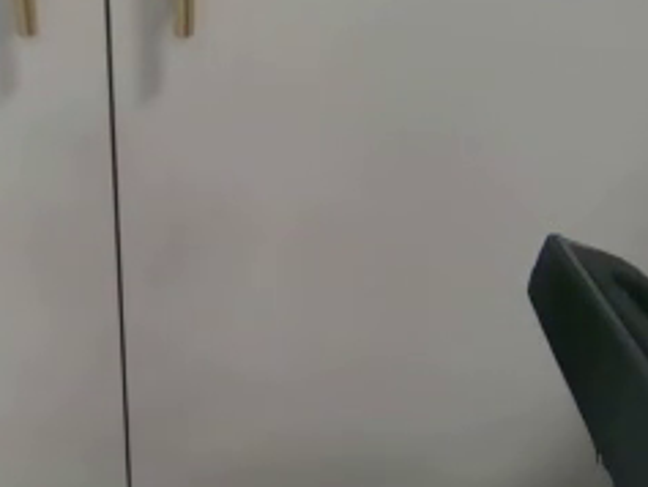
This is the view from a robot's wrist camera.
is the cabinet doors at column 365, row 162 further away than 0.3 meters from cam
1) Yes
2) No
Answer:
1
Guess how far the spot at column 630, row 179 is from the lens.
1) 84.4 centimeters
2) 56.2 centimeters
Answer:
2
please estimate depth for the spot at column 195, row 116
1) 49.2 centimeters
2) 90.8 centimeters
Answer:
1
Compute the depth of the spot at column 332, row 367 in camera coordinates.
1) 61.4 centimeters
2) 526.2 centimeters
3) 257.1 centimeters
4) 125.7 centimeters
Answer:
1
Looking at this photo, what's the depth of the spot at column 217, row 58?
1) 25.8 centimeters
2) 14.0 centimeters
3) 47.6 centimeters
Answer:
3
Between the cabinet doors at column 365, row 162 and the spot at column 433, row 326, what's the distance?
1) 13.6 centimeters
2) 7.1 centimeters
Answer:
1
